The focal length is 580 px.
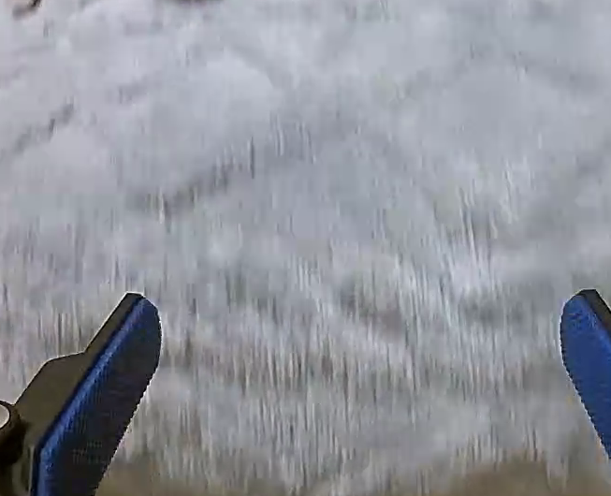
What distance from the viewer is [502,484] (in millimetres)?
158

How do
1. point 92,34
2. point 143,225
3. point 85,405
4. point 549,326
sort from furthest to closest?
point 92,34, point 143,225, point 549,326, point 85,405

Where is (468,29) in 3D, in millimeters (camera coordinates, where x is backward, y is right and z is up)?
(-196, 60, 80)

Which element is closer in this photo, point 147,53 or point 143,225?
point 143,225

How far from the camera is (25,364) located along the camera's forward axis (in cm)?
17.5

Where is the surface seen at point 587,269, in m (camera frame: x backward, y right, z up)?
(-0.149, 0.078, -0.008)

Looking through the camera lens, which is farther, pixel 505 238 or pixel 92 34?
pixel 92 34

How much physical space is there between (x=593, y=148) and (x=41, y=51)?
241 mm

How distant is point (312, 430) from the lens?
167 mm

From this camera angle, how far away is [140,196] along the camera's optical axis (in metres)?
0.181

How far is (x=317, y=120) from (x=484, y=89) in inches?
2.21

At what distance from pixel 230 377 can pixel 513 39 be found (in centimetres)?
15.0

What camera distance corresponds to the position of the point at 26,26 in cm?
26.7

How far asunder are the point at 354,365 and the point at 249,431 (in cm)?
3.9

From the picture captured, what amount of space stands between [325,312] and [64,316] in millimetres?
84

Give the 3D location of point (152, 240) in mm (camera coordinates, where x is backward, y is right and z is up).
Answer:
(-174, -47, 2)

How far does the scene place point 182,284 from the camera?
16.9 centimetres

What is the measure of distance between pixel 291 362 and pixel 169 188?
66 mm

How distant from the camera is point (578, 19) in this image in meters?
0.190

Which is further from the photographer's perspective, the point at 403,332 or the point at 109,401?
the point at 403,332

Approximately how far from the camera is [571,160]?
15.9 cm

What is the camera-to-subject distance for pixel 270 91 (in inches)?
7.65

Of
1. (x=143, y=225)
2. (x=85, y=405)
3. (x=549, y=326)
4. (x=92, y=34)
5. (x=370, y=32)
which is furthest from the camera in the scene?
(x=92, y=34)
